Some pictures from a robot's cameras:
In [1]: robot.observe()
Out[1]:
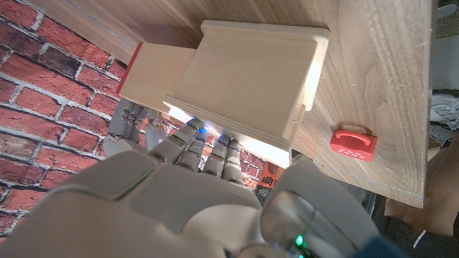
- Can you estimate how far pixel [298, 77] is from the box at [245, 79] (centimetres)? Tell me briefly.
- 4.1 cm
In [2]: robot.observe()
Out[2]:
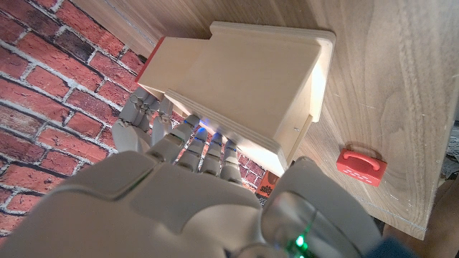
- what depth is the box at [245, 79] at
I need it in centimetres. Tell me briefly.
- Estimated at 14.8 cm.
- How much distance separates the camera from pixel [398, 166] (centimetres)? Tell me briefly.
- Estimated at 25.4 cm.
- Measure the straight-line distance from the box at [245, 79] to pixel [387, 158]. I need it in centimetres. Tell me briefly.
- My estimate is 26.7 cm.
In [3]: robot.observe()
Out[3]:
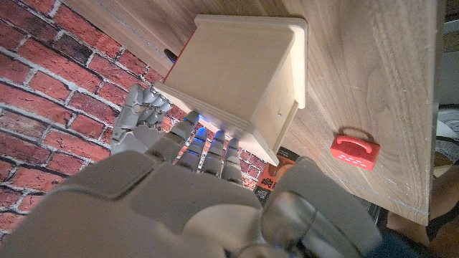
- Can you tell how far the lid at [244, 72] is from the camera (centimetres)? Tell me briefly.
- Maybe 14.3 cm.
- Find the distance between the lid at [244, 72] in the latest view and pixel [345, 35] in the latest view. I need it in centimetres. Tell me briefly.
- roughly 9.0 cm
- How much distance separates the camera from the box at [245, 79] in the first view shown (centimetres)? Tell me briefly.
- That's 13.0 cm.
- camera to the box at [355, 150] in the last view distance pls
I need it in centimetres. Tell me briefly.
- That's 27.5 cm.
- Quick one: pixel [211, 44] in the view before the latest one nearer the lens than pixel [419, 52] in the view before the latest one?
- Nope
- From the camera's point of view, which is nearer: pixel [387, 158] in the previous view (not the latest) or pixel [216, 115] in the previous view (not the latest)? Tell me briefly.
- The nearer one is pixel [216, 115] in the previous view (not the latest).
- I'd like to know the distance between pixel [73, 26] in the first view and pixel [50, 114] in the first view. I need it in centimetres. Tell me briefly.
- Approximately 27.3 cm.
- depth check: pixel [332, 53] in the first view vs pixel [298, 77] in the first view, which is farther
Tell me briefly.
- Looks like pixel [332, 53] in the first view.
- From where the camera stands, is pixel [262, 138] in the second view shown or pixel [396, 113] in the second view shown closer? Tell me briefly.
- Pretty sure it's pixel [262, 138] in the second view shown.
